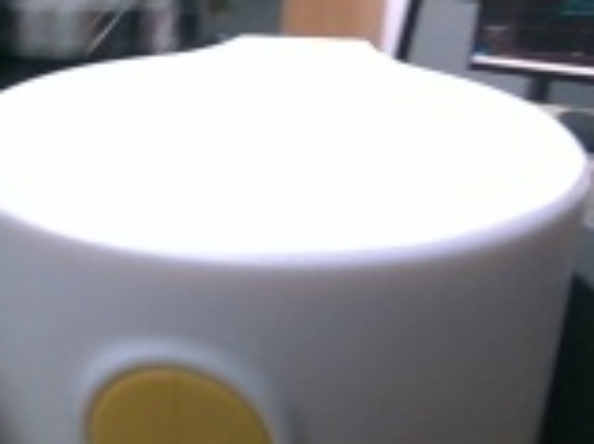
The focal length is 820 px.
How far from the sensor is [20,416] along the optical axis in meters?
0.07

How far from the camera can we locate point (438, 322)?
66 millimetres

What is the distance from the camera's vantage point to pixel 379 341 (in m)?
0.06

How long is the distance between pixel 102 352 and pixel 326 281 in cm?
1.9

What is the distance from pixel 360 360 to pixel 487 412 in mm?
16

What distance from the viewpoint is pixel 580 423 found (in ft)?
0.29

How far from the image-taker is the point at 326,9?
379.1cm

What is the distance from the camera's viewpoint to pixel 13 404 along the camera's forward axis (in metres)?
0.07

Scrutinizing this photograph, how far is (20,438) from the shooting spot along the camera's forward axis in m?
0.07

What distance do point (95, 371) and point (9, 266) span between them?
0.01m

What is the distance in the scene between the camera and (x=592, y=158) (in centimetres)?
153.9

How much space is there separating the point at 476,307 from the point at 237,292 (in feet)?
0.07

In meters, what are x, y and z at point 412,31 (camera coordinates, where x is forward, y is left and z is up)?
(2.332, -0.312, 0.532)

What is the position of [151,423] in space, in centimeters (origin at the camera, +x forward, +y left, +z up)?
(6.5, 1.2, -1.6)

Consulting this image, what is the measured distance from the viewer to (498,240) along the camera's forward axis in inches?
2.62

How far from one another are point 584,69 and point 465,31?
67.1cm

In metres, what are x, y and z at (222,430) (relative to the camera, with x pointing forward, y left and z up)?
(0.064, 0.006, -0.016)
